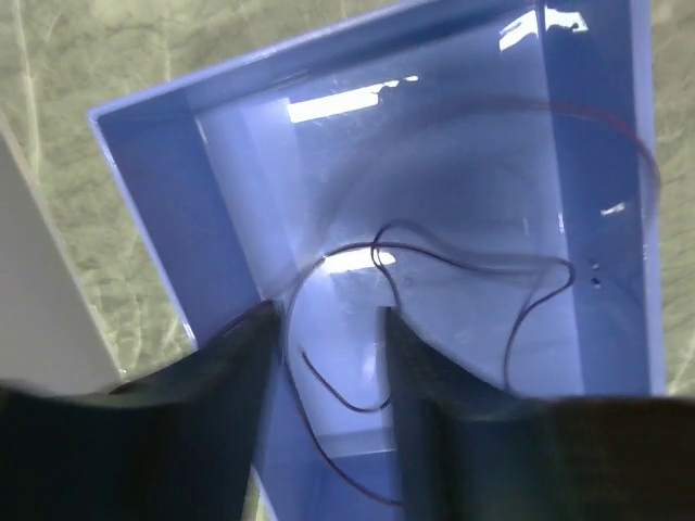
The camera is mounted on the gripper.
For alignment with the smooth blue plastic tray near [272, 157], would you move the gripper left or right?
Left
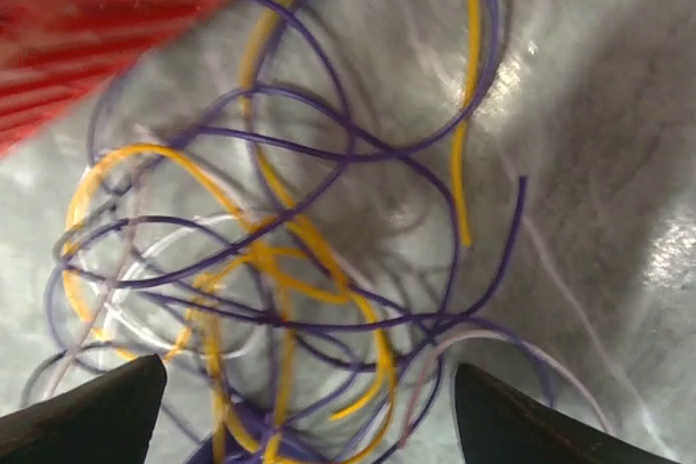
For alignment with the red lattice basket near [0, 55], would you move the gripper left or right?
Left
